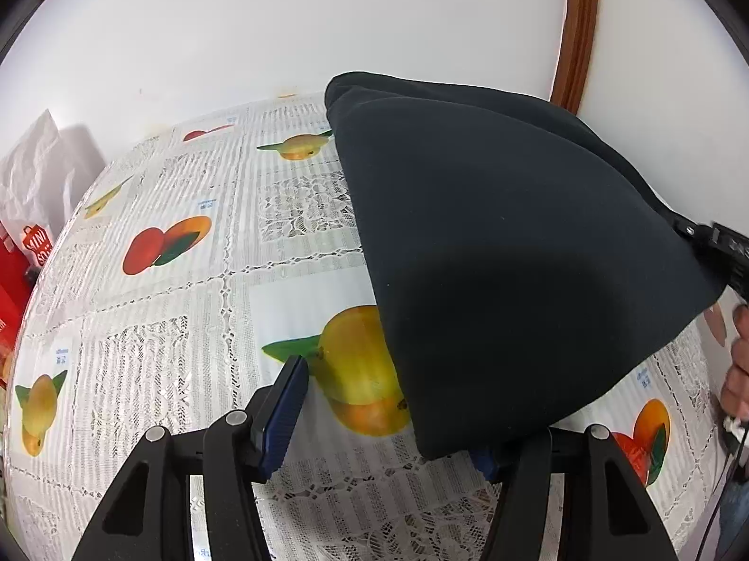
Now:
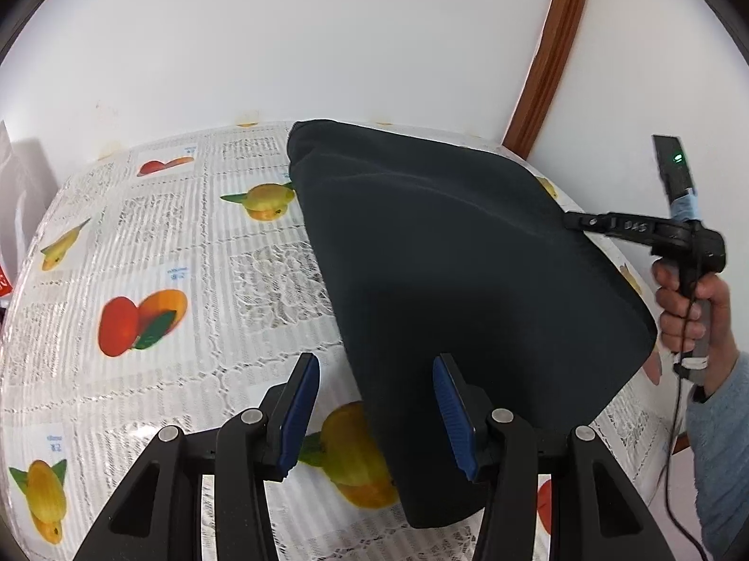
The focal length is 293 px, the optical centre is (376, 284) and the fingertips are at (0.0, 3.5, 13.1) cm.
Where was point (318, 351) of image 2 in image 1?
[332, 256]
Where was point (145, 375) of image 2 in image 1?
[157, 284]
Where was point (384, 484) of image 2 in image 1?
[391, 406]
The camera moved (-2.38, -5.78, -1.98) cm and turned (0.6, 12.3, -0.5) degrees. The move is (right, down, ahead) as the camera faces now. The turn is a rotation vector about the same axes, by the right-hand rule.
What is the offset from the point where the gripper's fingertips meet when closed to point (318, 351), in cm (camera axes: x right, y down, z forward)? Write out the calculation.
Match in image 1: (332, 256)
Lens distortion: small
With the camera's turn undone = (332, 256) rotated by (-0.6, -12.3, 0.5) degrees = (265, 257)
Disparity in y = 257 - 351 = -94 px
Pixels from centre = 257 - 284 = -27 px
Depth = (focal length * move down - pixels from centre * move ahead) / disparity = (293 * (-5.78) - (-27) * (-1.98)) / (-94) = (-1693.54 - 53.46) / (-94) = -1747 / (-94) = 18.6 cm
Right of the camera ≈ -3.8 cm
Down from the camera ≈ 4.4 cm
Offset = (right, down, depth) - fingertips = (-3.8, 4.4, 18.6) - (0.0, 3.5, 13.1) = (-3.8, 0.9, 5.5) cm
If I closed now, would that point be between the fingertips? no
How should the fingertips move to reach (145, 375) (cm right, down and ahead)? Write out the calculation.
Match in image 1: (157, 284)
Lens distortion: significant, but it mostly cancels in the depth
With the camera's turn undone = (157, 284) rotated by (-0.6, -12.3, 0.5) degrees = (38, 285)
Disparity in x = 38 - 145 = -107 px
Pixels from centre = 38 - 376 = -338 px
Depth = (focal length * move right - pixels from centre * move ahead) / disparity = (293 * (-2.38) - (-338) * (-1.98)) / (-107) = (-697.34 - 669.24) / (-107) = -1366.58 / (-107) = 12.8 cm
Right of the camera ≈ -13.8 cm
Down from the camera ≈ 5.4 cm
Offset = (right, down, depth) - fingertips = (-13.8, 5.4, 12.8) - (0.0, 3.5, 13.1) = (-13.8, 1.9, -0.3) cm
If I closed now, would that point be between the fingertips? no
